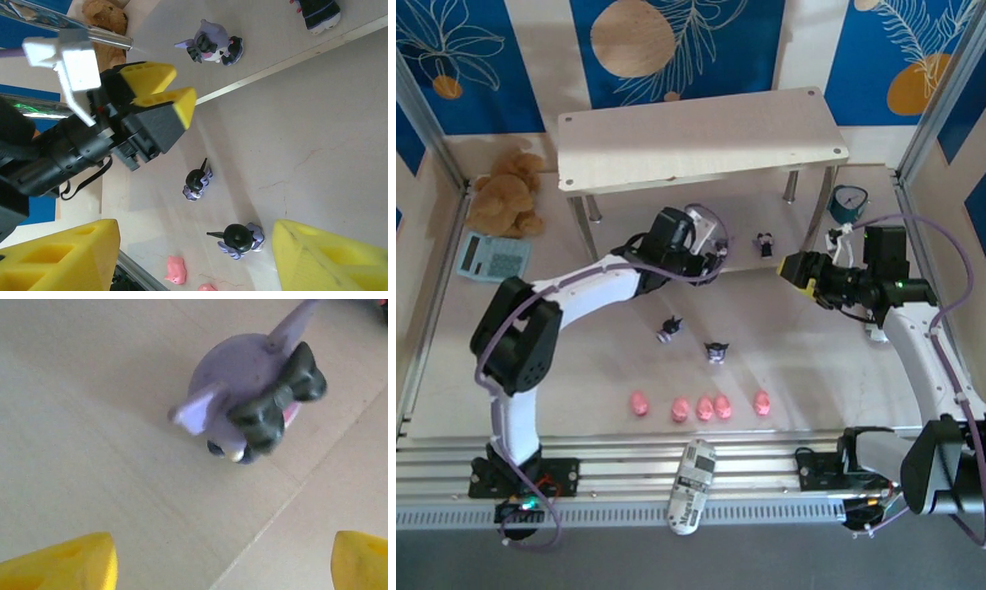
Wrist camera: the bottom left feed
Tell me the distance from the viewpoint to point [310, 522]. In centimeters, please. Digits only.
20.2
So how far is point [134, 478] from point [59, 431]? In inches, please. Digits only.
1.4
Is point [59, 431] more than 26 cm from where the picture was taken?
no
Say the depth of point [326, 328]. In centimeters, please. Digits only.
16.4
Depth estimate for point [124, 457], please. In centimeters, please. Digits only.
14.6
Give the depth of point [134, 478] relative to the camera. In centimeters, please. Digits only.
14.3
